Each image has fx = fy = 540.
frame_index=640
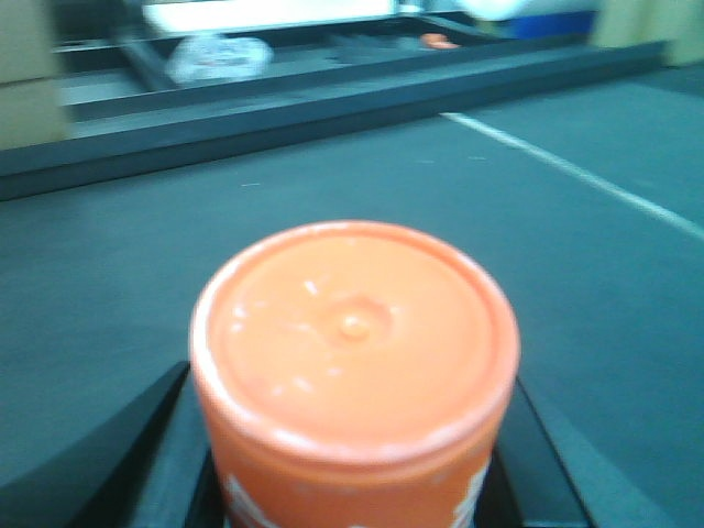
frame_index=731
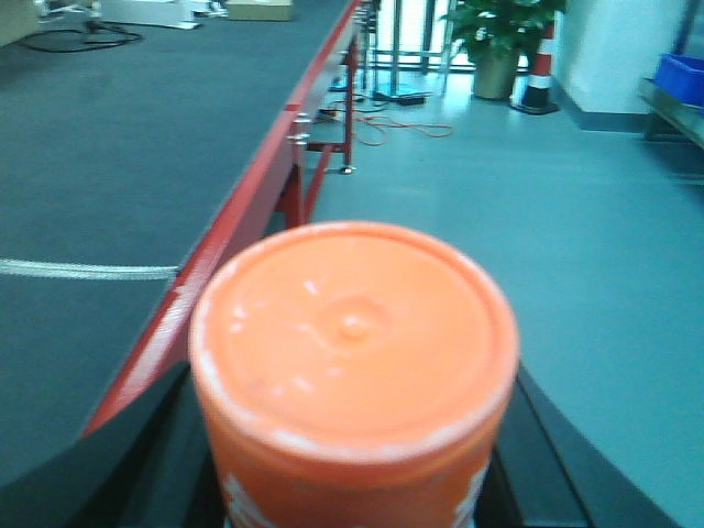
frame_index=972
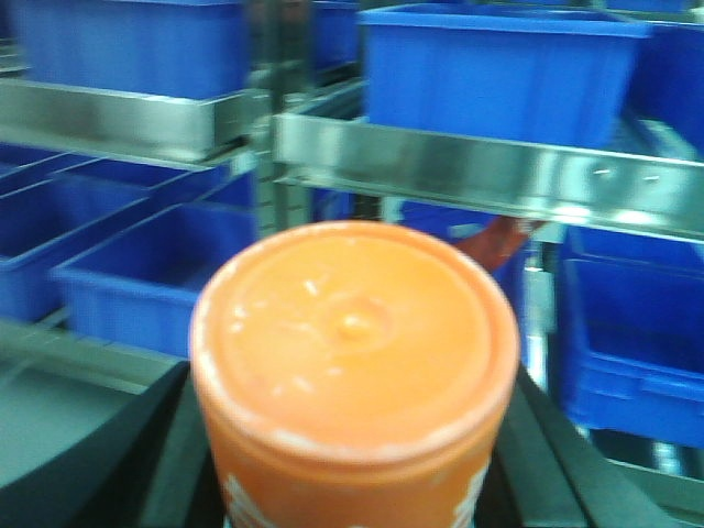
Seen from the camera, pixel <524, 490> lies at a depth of 7.7 cm.
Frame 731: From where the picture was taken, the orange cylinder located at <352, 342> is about 8.3 cm away.
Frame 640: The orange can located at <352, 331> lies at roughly 9.7 cm from the camera.
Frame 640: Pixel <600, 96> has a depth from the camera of 125.7 cm.
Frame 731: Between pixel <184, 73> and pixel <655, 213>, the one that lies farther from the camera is pixel <655, 213>.
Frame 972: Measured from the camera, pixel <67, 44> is 87.4 cm away.
